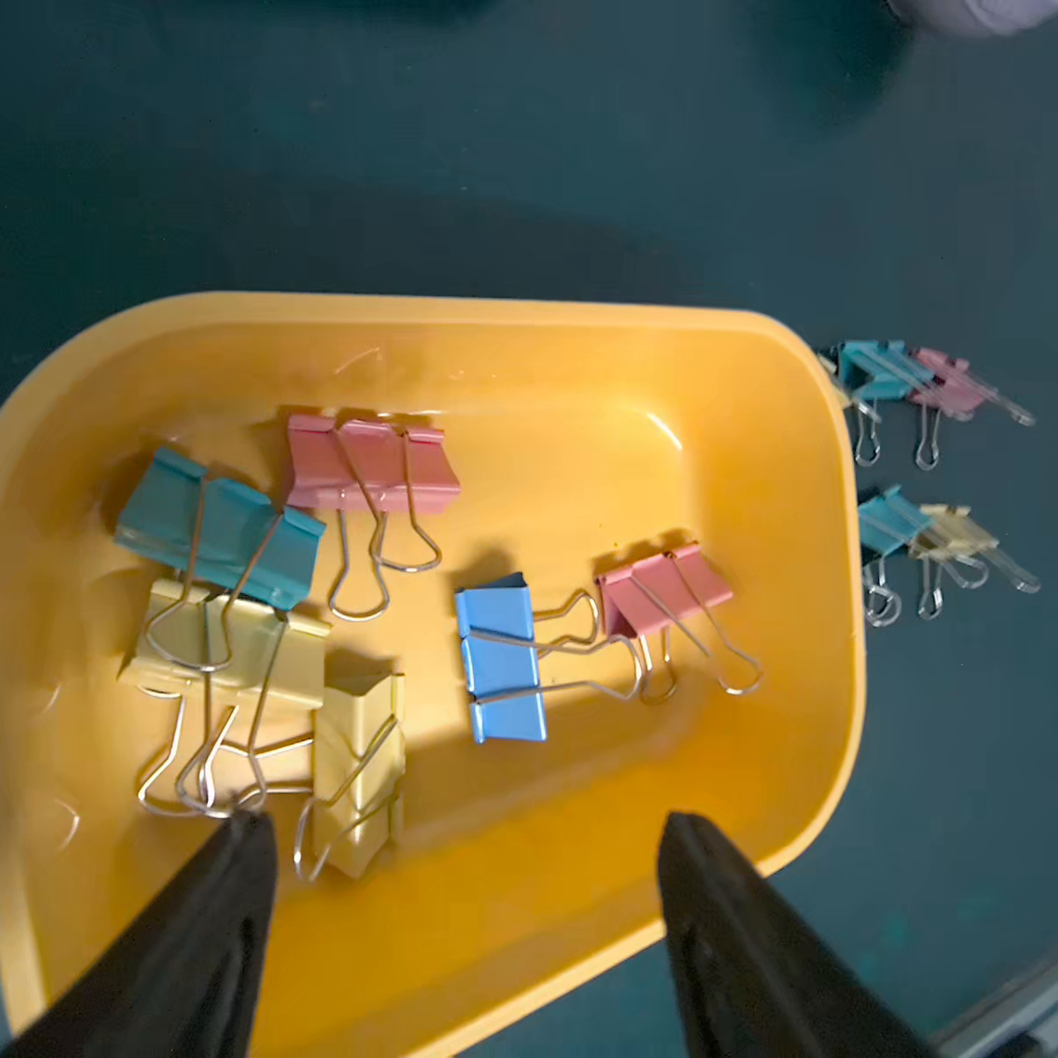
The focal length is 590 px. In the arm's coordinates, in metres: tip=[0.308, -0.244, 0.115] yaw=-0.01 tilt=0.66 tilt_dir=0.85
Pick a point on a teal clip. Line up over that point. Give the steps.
Teal clip: pixel (216, 537)
Going straight down, the gripper lands at: (336, 701)
Error right in the picture ≈ -0.032 m
Error up in the picture ≈ 0.046 m
Picture right, in the arm's axes = (cos(yaw), sin(yaw)) = (cos(-0.01), sin(-0.01)) = (1.000, -0.010)
Picture up, in the arm's axes = (-sin(yaw), cos(yaw)) = (0.010, 1.000)
Move = error right · picture right + error up · picture up = -0.032 · (1.000, -0.010) + 0.046 · (0.010, 1.000) = (-0.032, 0.046) m
Target = tip + move = (0.308, -0.244) + (-0.032, 0.046) = (0.276, -0.198) m
Distance to move = √((-0.032)² + 0.046²) = 0.056 m
Lined up to begin with (within 0.02 m)? 0.056 ≥ 0.02, so no
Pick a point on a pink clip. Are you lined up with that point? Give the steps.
Pink clip: pixel (374, 463)
Going straight down, the gripper lands at: (336, 701)
Error right in the picture ≈ 0.010 m
Error up in the picture ≈ 0.065 m
Picture right, in the arm's axes = (cos(yaw), sin(yaw)) = (cos(-0.01), sin(-0.01)) = (1.000, -0.010)
Picture up, in the arm's axes = (-sin(yaw), cos(yaw)) = (0.010, 1.000)
Move = error right · picture right + error up · picture up = 0.010 · (1.000, -0.010) + 0.065 · (0.010, 1.000) = (0.011, 0.065) m
Target = tip + move = (0.308, -0.244) + (0.011, 0.065) = (0.319, -0.179) m
Distance to move = √(0.011² + 0.065²) = 0.066 m
Lined up (within 0.02 m)? 0.066 ≥ 0.02, so no
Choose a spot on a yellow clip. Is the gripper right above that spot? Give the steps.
Yellow clip: pixel (358, 769)
Going straight down, the gripper lands at: (336, 701)
Error right in the picture ≈ 0.005 m
Error up in the picture ≈ -0.018 m
Picture right, in the arm's axes = (cos(yaw), sin(yaw)) = (cos(-0.01), sin(-0.01)) = (1.000, -0.010)
Picture up, in the arm's axes = (-sin(yaw), cos(yaw)) = (0.010, 1.000)
Move = error right · picture right + error up · picture up = 0.005 · (1.000, -0.010) + (-0.018) · (0.010, 1.000) = (0.005, -0.018) m
Target = tip + move = (0.308, -0.244) + (0.005, -0.018) = (0.313, -0.262) m
Distance to move = √(0.005² + (-0.018)²) = 0.019 m
Lined up (within 0.02 m)? 0.019 < 0.02, so yes
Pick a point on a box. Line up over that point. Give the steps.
Box: pixel (548, 878)
Going straight down, the gripper lands at: (336, 701)
Error right in the picture ≈ 0.056 m
Error up in the picture ≈ -0.049 m
Picture right, in the arm's axes = (cos(yaw), sin(yaw)) = (cos(-0.01), sin(-0.01)) = (1.000, -0.010)
Picture up, in the arm's axes = (-sin(yaw), cos(yaw)) = (0.010, 1.000)
Move = error right · picture right + error up · picture up = 0.056 · (1.000, -0.010) + (-0.049) · (0.010, 1.000) = (0.056, -0.050) m
Target = tip + move = (0.308, -0.244) + (0.056, -0.050) = (0.364, -0.294) m
Distance to move = √(0.056² + (-0.050)²) = 0.075 m
Lined up to begin with (within 0.02 m)? 0.075 ≥ 0.02, so no
